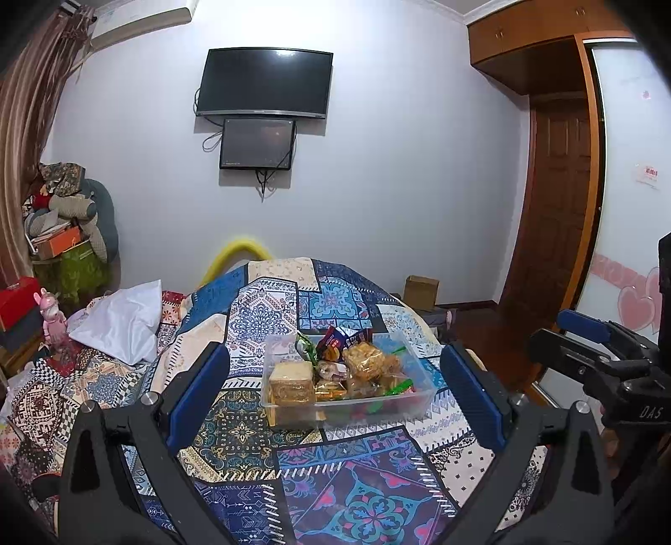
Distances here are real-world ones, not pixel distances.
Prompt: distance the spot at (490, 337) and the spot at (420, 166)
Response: 1.37 metres.

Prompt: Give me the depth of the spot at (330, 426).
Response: 0.34 metres.

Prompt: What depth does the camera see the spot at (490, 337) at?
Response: 1.69 metres.

